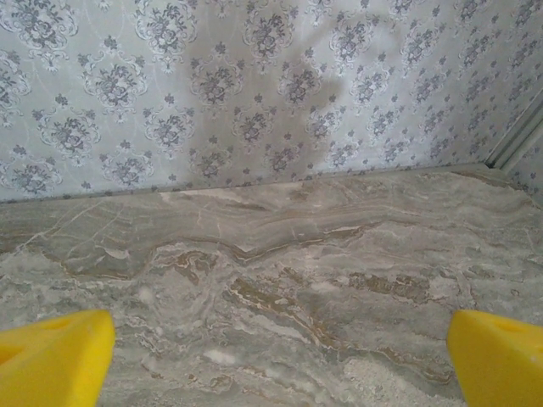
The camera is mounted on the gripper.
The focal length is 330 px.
(1) Please report the distance between the lens and the surface at x=435, y=342.
Solution: 16.0 inches
(2) Please report the distance between the lens and the surface at x=291, y=189.
Solution: 21.8 inches
(3) Please report the distance between the lens and the surface at x=489, y=318.
Solution: 3.2 inches
(4) Please report the distance between the lens and the surface at x=395, y=108.
Solution: 21.8 inches
(5) Please report the distance between the lens and the surface at x=523, y=187.
Solution: 28.7 inches
(6) Please report the distance between the lens and the surface at x=331, y=317.
Solution: 15.9 inches
